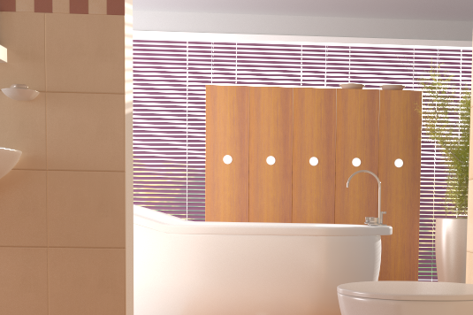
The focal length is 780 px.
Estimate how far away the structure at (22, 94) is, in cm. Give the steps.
Edges: (1, 89), (38, 95)
Physical size ≈ 12.7 cm
Apparent size = √((38 − 1)² + (95 − 89)²) = 37 px
Distance = focal length × physical size / apparent size = 780 × 12.7 / 37 = 267.7 cm
